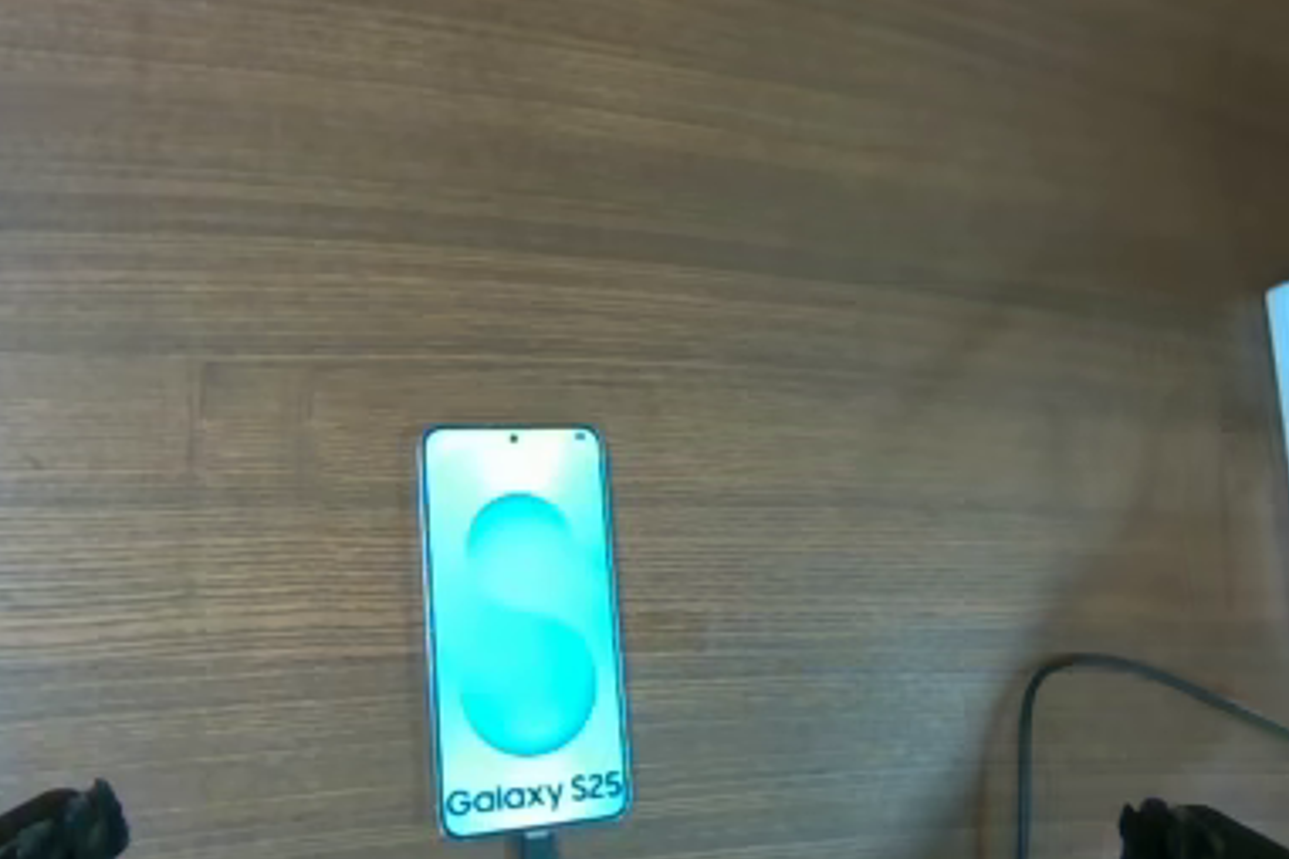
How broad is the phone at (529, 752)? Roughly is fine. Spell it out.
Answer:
seventy millimetres
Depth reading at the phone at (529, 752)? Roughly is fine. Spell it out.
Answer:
three hundred eighty-eight millimetres
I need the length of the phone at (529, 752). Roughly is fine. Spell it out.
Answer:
one hundred forty-three millimetres
